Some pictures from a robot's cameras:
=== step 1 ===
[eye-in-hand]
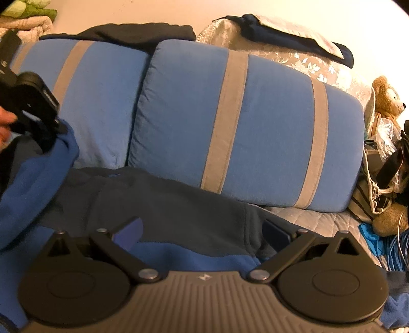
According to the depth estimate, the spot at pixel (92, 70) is 12.4 inches from the camera.
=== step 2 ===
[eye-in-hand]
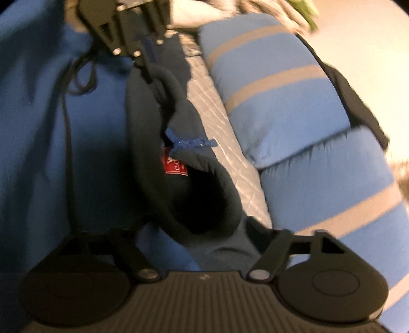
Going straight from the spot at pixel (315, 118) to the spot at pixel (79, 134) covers 17.7 inches.
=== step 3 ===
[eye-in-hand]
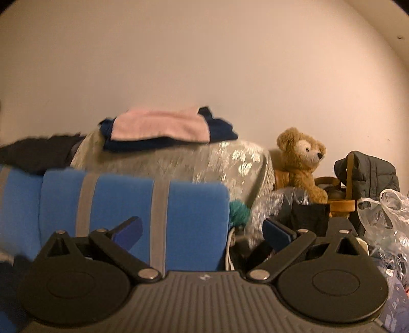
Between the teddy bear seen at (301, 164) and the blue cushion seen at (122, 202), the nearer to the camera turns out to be the blue cushion.
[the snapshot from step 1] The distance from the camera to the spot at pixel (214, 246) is 9.3 inches.
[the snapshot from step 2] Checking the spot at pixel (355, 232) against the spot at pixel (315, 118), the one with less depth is the spot at pixel (355, 232).
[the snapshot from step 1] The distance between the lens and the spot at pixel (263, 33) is 14.6 inches.
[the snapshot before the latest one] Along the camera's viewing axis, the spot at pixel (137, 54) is 7.5 inches out.
